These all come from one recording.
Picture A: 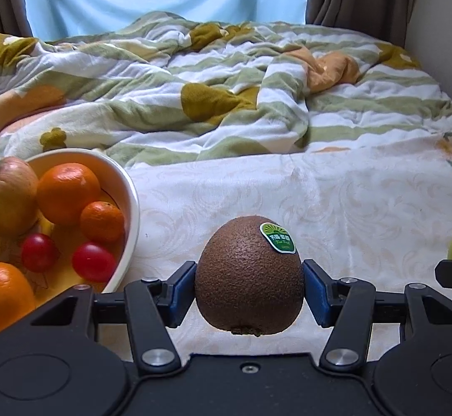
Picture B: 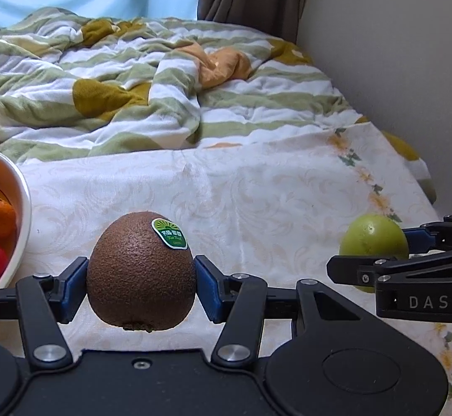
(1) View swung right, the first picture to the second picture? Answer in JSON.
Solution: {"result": "yes"}
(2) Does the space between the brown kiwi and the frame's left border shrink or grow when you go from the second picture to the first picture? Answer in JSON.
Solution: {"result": "grow"}
